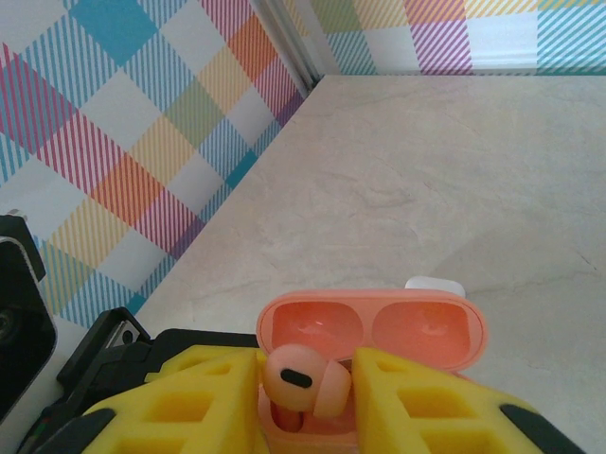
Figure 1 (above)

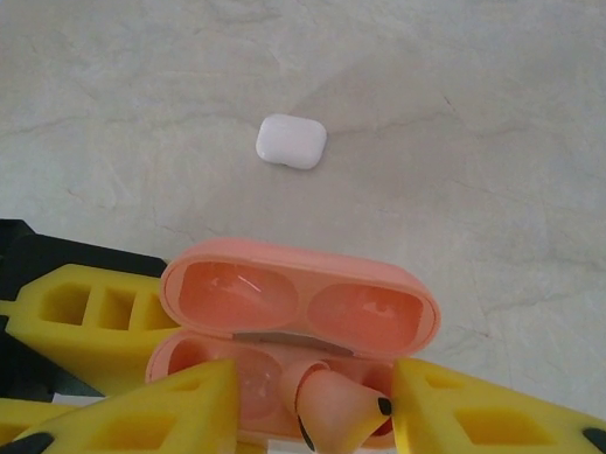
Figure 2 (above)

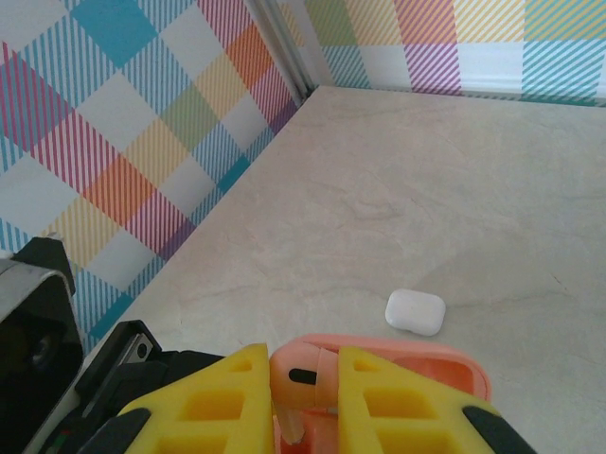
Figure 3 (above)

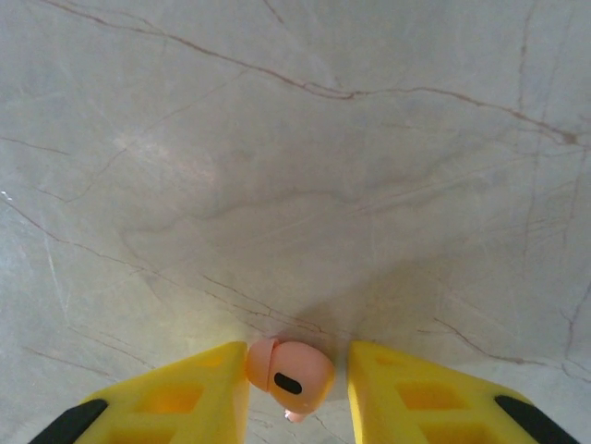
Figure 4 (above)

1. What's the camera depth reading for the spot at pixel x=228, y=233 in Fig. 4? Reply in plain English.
Around 3in.
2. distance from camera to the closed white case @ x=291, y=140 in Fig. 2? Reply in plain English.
Maybe 16in.
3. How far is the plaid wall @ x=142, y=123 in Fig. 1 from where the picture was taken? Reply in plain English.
The plaid wall @ x=142, y=123 in Fig. 1 sits about 23in away.
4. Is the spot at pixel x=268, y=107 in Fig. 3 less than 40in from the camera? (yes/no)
Yes.
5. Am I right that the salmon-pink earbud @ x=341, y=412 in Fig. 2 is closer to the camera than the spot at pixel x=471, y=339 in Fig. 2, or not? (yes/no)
Yes.
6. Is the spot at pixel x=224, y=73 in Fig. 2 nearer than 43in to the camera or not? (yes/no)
Yes.
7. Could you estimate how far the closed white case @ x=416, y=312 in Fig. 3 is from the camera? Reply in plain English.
I'd estimate 15in.
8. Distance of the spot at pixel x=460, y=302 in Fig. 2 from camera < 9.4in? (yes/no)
No.
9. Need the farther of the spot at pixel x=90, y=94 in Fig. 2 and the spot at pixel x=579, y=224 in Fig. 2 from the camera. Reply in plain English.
The spot at pixel x=90, y=94 in Fig. 2, it's more distant.
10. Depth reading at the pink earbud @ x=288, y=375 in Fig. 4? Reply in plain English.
The depth is 3in.
